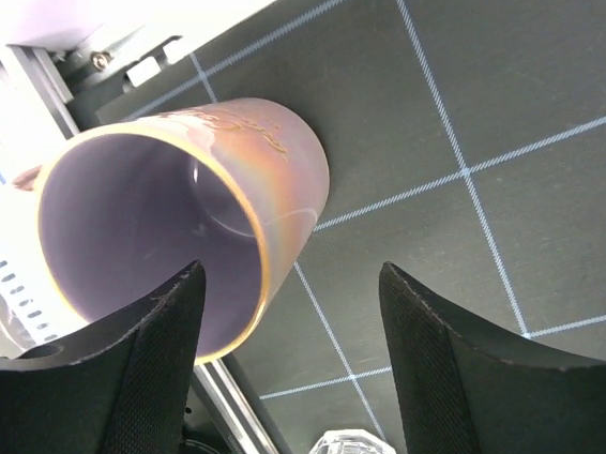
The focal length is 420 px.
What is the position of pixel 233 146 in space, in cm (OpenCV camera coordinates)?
(-2.2, -2.6, 13.5)

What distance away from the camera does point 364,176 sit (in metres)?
0.229

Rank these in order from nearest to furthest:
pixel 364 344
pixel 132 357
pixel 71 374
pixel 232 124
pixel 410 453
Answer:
pixel 71 374
pixel 132 357
pixel 410 453
pixel 232 124
pixel 364 344

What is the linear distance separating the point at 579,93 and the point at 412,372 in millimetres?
164

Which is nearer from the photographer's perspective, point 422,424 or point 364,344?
point 422,424

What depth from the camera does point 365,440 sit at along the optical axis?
286mm

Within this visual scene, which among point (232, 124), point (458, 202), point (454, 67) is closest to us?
point (232, 124)

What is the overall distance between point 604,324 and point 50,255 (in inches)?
10.59

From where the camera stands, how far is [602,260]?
217mm

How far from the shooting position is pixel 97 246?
16.3cm

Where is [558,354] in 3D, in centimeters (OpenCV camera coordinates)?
(4.4, 2.2, 7.2)

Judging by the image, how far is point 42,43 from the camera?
0.258 m

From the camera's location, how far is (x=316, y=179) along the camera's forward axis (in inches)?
7.71

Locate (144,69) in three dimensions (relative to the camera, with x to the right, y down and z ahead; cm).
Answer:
(-9.1, -9.1, 23.8)

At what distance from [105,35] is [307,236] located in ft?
0.563

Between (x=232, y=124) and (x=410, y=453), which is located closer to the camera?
(x=410, y=453)

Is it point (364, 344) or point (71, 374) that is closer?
point (71, 374)

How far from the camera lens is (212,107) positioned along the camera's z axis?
0.171 metres

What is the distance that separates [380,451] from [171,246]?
0.655ft

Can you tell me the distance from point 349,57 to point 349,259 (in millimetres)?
112

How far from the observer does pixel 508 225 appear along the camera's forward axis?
221mm

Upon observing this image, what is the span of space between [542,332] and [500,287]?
0.037 metres

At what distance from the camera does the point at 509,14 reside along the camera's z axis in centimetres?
18.9
